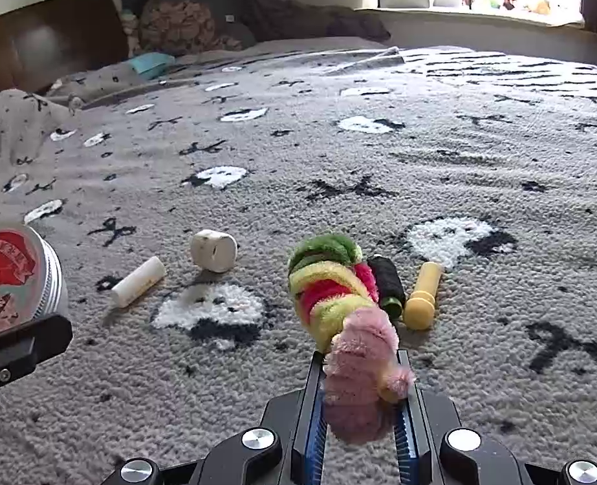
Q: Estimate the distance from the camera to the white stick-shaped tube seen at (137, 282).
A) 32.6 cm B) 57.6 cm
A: A
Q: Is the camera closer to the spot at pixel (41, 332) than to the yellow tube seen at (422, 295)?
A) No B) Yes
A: B
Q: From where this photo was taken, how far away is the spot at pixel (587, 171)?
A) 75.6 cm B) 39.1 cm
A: B
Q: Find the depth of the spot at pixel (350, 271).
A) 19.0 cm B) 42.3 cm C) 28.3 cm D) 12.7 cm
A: D
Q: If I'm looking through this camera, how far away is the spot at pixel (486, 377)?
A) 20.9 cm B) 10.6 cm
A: A
